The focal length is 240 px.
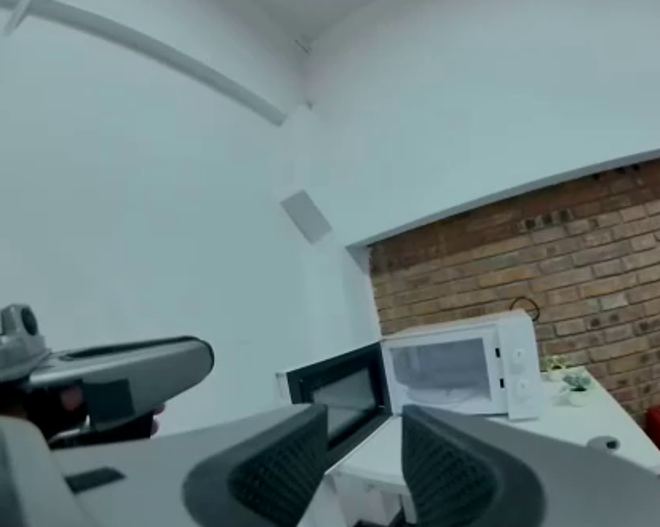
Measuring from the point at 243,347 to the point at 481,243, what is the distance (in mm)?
952

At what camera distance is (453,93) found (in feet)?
2.589

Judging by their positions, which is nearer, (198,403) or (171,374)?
(171,374)

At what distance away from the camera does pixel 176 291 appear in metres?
0.642

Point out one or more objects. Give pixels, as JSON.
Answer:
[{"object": "microwave", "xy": [459, 369]}]

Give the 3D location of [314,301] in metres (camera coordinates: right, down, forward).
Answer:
(-0.071, 0.164, 1.050)

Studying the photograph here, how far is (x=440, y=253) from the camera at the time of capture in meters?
0.949

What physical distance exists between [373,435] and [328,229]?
0.818 metres

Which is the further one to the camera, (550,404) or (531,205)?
(531,205)

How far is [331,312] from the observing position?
3.284 ft

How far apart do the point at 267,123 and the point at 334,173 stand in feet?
1.484

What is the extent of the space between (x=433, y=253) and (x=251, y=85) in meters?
1.173

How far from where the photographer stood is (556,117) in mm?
545

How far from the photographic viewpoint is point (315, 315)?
40.43 inches

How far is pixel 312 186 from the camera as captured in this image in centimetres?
105.7

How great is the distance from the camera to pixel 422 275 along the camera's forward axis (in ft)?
3.245

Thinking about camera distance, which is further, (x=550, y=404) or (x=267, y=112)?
(x=267, y=112)

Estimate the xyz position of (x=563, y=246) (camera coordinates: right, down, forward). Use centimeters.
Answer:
(82.7, -8.2, 63.9)
